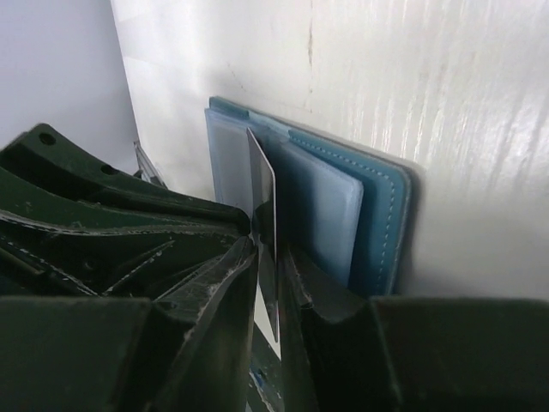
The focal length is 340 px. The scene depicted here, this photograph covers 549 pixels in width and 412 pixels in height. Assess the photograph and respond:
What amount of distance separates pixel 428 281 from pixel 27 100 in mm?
734

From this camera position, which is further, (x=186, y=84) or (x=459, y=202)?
(x=186, y=84)

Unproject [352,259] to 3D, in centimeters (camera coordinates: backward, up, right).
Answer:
(-11.7, -1.9, 2.8)

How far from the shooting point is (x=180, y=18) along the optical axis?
238 millimetres

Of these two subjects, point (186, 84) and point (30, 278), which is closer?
point (30, 278)

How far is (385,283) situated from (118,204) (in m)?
0.14

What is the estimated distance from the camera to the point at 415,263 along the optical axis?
95mm

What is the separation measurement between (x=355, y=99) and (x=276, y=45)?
51 millimetres

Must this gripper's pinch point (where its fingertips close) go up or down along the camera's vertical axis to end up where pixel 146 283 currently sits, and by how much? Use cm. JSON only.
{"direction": "down", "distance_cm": 2.4}

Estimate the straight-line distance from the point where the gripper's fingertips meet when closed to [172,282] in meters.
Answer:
0.06

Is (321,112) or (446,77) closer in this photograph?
(446,77)

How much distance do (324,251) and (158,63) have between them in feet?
0.98

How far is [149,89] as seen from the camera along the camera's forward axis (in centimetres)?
41.3

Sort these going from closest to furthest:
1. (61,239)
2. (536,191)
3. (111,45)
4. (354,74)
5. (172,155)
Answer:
(536,191) < (354,74) < (61,239) < (172,155) < (111,45)

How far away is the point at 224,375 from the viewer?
0.06 meters

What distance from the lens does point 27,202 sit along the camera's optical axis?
0.15 meters

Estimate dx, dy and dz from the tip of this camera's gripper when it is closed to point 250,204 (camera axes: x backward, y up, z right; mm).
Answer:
(-24, 18, -9)

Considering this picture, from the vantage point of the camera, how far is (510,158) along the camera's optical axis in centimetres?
6.6

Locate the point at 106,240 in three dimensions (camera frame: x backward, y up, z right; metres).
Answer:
(-0.160, -0.018, -0.079)

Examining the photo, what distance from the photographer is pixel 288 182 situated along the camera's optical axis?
0.14 metres

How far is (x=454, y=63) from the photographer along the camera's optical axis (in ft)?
0.24

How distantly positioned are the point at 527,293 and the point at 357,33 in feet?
0.25

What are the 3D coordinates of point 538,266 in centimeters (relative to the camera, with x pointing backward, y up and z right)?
(-6.6, -1.3, 5.3)

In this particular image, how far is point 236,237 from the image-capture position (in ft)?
0.57

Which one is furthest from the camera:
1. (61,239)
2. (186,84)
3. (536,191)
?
(186,84)

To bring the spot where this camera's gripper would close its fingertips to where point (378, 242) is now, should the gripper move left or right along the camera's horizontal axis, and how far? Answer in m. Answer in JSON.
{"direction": "right", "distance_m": 0.035}
